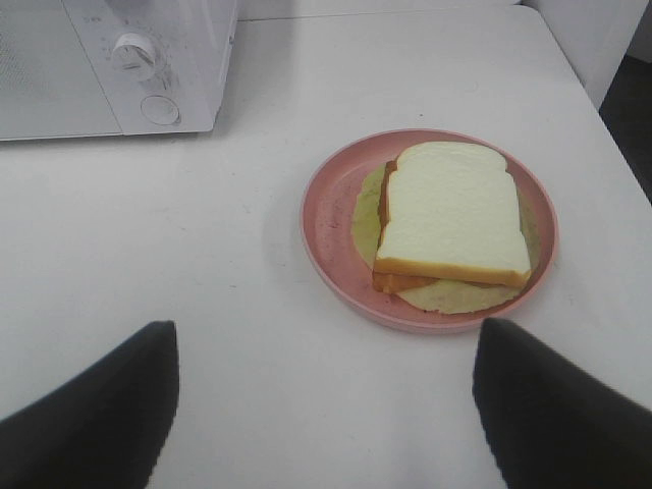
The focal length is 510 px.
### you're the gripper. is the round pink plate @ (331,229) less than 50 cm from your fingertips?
yes

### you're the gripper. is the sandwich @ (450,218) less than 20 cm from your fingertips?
no

